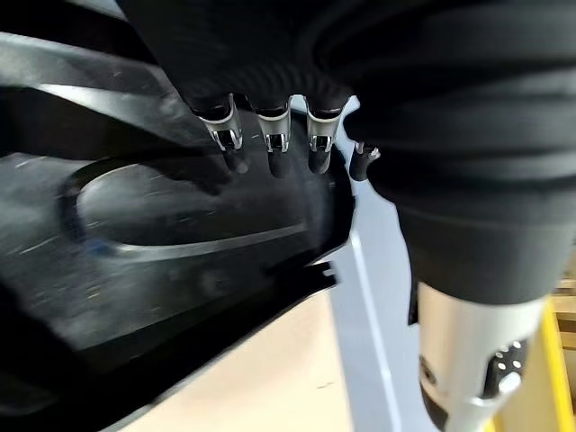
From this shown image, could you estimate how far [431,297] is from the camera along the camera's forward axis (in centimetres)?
6.7

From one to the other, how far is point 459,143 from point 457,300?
0.03 metres

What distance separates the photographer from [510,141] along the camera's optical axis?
0.146ft

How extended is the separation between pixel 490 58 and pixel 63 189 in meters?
0.14

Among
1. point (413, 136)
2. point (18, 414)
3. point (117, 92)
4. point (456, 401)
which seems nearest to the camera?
point (413, 136)

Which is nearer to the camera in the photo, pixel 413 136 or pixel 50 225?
pixel 413 136

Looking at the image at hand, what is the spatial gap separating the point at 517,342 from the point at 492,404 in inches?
0.83

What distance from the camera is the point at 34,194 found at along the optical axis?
0.11m

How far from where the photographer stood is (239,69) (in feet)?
0.24

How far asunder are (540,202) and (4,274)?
155mm

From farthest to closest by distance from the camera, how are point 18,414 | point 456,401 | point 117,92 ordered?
point 117,92 > point 18,414 > point 456,401

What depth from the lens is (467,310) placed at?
61 mm

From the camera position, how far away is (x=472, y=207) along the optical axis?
51 millimetres

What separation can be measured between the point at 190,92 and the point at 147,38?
20 millimetres

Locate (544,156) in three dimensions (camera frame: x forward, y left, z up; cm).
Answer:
(4.5, -4.0, 1.2)

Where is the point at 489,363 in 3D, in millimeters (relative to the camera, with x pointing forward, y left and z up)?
(65, -45, -30)

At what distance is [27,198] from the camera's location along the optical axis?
0.349 ft

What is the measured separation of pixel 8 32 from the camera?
10.2cm

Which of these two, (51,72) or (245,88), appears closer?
(245,88)

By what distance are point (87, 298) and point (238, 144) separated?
94mm

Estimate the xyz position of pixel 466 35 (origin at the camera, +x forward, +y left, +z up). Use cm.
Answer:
(4.0, -2.5, 2.8)

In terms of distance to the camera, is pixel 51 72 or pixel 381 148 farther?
pixel 51 72

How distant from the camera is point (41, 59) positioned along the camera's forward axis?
0.362 ft
